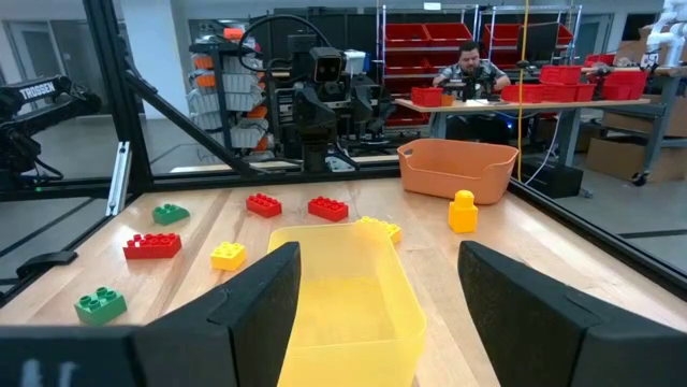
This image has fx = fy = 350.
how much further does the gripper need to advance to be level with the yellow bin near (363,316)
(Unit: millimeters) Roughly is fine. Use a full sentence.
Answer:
For the fingertips to be even with the yellow bin, the arm must advance 182 mm.
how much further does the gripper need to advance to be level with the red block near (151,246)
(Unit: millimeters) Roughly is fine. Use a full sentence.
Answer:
For the fingertips to be even with the red block near (151,246), the arm must advance 302 mm.
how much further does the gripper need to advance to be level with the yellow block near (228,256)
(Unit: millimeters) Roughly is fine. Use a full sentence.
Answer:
For the fingertips to be even with the yellow block near (228,256), the arm must advance 272 mm.
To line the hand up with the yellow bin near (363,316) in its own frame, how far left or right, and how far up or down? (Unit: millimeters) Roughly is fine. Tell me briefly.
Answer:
You'd move 7 mm to the right and 176 mm down.
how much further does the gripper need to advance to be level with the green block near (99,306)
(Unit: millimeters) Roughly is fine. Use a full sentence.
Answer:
For the fingertips to be even with the green block near (99,306), the arm must advance 181 mm.
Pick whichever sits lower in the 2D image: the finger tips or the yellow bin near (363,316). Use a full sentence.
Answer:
In the 2D image, the yellow bin near (363,316) appears lower than the finger tips.
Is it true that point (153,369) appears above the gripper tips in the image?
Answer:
No.
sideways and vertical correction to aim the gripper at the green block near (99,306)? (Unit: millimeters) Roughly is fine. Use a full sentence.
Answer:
For a straight-on approach to the green block near (99,306), shift the end effector 253 mm to the left and 165 mm down.
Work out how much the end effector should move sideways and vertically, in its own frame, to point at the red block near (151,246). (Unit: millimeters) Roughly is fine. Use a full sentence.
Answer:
Move the gripper 264 mm to the left and 165 mm down.
